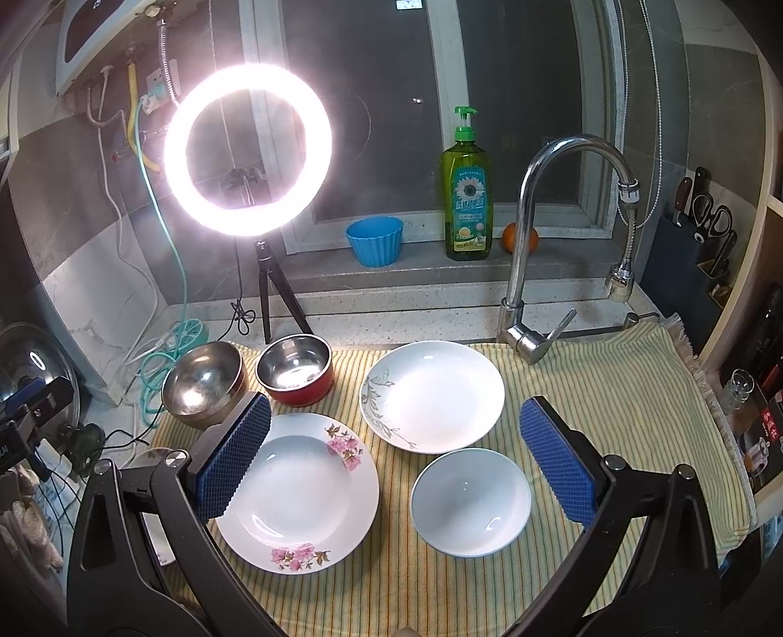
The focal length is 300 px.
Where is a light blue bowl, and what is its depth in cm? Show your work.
Pixel: (373, 244)
Edges: (349, 242), (401, 242)
Size in the image = 401 - 349 = 52 px
Actual size ≈ 9.6 cm
Distance from the camera = focal length × actual size / size in the image = 300 × 9.6 / 52 = 55.4 cm
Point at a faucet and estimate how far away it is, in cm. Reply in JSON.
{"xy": [531, 346], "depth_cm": 38.5}
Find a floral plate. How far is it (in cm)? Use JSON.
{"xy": [303, 505], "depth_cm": 27.4}
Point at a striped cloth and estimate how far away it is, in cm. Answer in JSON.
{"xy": [626, 390], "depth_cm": 32.7}
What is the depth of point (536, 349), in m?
0.38
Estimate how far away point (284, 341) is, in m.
0.42
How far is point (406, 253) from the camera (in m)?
0.60
